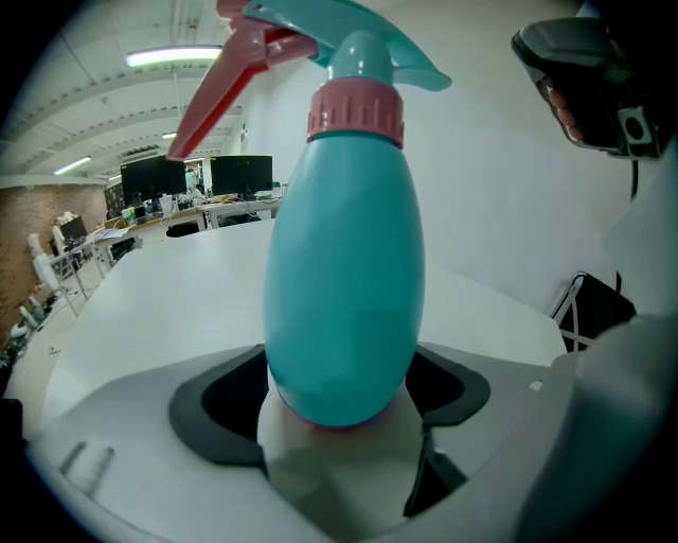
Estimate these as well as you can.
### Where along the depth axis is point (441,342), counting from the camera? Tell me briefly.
Depth: 0.13 m.

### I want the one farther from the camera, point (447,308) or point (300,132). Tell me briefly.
It's point (300,132).

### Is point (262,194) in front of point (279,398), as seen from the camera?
No.

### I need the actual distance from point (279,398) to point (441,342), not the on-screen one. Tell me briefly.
approx 0.15 m

